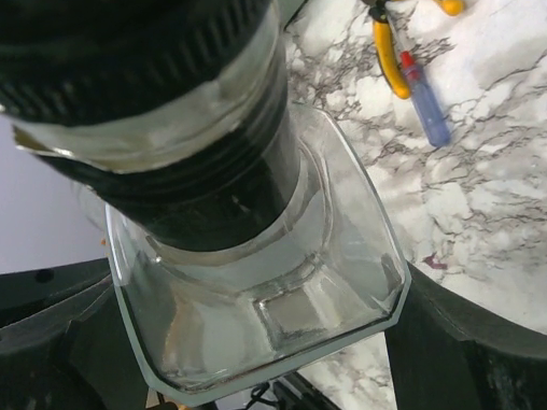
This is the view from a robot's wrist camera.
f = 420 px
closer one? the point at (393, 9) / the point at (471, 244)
The point at (471, 244)
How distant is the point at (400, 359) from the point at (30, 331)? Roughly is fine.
Approximately 9cm
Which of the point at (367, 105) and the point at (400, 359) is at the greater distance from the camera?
The point at (367, 105)
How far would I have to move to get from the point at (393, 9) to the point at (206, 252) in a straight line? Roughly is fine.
Approximately 34cm
